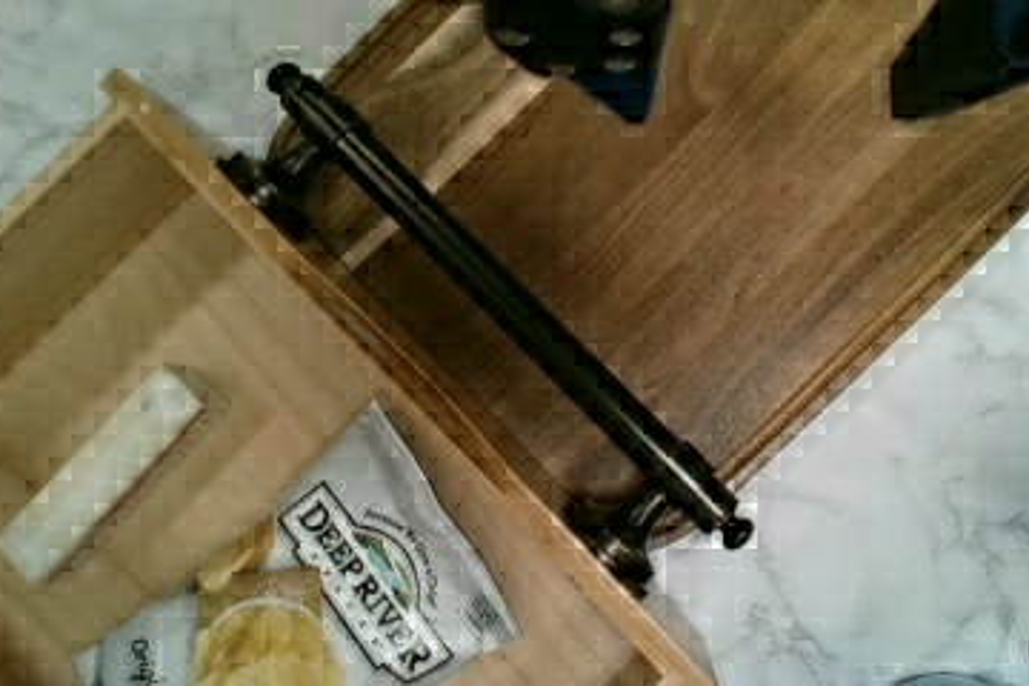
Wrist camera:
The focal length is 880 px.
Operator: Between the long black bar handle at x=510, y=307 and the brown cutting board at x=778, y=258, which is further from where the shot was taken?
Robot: the brown cutting board
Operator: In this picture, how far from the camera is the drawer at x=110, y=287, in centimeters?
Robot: 45.7 centimeters
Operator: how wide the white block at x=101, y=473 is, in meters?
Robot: 0.029 meters
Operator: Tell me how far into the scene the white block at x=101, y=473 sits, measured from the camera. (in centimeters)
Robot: 41.4 centimeters
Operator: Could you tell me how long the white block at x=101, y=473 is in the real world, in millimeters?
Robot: 116 millimeters
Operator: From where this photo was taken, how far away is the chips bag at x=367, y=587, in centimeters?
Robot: 40.3 centimeters
